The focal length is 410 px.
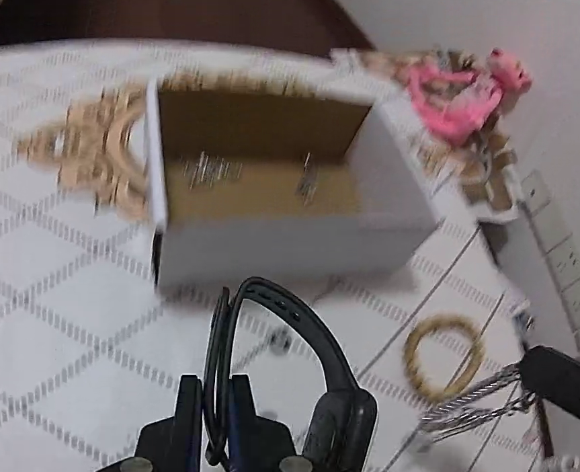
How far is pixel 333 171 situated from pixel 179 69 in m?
0.184

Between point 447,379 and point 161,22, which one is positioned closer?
point 447,379

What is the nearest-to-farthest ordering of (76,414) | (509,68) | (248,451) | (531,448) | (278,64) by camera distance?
(248,451), (76,414), (531,448), (278,64), (509,68)

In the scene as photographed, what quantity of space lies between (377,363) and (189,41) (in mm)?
1247

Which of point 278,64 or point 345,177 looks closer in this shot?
point 345,177

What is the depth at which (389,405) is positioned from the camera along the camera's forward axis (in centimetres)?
25.4

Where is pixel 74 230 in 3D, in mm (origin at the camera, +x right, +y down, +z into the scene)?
(-143, -6, 251)

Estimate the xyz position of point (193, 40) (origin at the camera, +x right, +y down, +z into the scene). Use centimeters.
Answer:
(-28.8, -64.7, 122.0)

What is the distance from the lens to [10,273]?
0.218 m

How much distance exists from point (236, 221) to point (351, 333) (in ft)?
0.400

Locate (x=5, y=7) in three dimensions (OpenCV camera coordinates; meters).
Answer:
(-1.010, -0.923, 1.113)

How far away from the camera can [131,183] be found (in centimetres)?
28.6

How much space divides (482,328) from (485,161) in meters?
0.688

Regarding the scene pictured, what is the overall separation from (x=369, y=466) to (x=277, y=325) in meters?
0.110

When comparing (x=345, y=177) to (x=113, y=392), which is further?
(x=345, y=177)

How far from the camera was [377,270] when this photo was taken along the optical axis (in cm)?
30.1

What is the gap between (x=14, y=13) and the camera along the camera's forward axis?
1.095 metres

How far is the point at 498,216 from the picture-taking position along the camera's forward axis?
0.827m

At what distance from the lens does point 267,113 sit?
30.1 centimetres

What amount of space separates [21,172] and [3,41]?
1.176m

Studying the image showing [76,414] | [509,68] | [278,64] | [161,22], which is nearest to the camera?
[76,414]

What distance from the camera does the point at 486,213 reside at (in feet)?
2.690

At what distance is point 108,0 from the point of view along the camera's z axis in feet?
4.170
